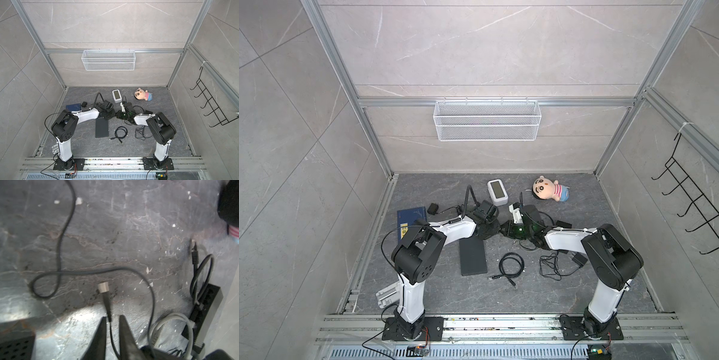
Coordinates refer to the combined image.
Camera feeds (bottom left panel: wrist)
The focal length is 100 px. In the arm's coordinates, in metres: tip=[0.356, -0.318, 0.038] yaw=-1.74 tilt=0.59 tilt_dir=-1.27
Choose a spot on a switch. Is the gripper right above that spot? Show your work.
Switch: pixel (218, 298)
Spot straight below the gripper: (100, 309)
Offset right in the image ≈ 0.297 m
Offset up in the image ≈ -0.057 m (as if seen from straight overhead; perspective puts the point's pixel above the landing spot)
Image right, in the arm's axes = (cos(yaw), sin(yaw)) = (cos(-1.74), sin(-1.74)) = (-0.168, -0.986)
Image up, in the arm's axes = (-sin(yaw), cos(yaw)) = (0.986, -0.168)
Move = offset right × image right + offset up × image up = 0.297 × (-0.168, -0.986) + (-0.057) × (0.986, -0.168) = (-0.106, -0.283) m
Goal = tip + move = (0.356, -0.318) + (-0.106, -0.283) = (0.250, -0.601) m
Distance to move = √((-0.106)² + (-0.283)²) = 0.302 m
Lined up (within 0.02 m)? 0.302 ≥ 0.02, so no
